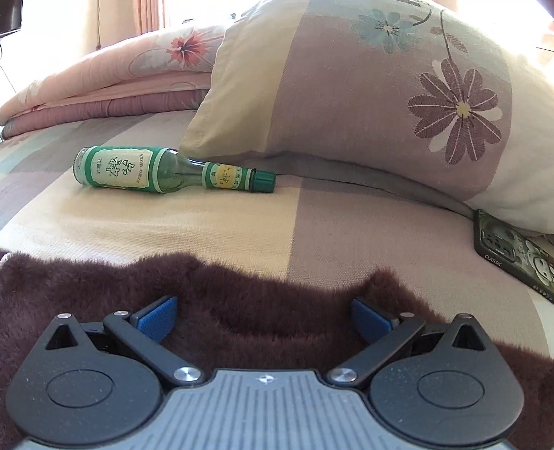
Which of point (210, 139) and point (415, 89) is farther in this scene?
point (210, 139)

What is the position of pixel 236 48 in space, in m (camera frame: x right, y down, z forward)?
(-0.044, -0.204, 0.252)

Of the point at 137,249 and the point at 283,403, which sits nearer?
the point at 283,403

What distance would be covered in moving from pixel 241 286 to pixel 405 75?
0.227 meters

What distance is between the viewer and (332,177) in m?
0.271

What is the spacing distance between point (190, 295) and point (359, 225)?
14.7 cm

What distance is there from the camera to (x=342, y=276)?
0.563ft

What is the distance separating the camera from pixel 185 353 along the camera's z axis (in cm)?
11.3

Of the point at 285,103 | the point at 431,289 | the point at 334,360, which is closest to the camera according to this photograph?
the point at 334,360

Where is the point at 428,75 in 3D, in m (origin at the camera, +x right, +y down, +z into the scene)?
(0.142, -0.141, 0.187)

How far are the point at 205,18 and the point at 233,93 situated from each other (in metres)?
2.231

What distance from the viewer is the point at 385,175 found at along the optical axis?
256mm

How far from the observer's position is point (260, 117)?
0.800ft

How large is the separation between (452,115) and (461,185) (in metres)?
0.072

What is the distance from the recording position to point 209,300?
0.137 meters

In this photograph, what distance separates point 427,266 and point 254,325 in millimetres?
143

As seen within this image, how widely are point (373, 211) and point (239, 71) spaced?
197 mm

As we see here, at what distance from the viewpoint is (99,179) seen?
243mm

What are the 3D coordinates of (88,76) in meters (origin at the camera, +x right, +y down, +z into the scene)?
(-0.443, -0.365, 0.434)

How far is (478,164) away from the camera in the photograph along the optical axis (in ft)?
0.650

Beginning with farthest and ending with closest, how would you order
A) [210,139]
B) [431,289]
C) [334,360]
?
[210,139] > [431,289] > [334,360]

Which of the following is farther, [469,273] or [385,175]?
[385,175]

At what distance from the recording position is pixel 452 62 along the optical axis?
0.588 feet
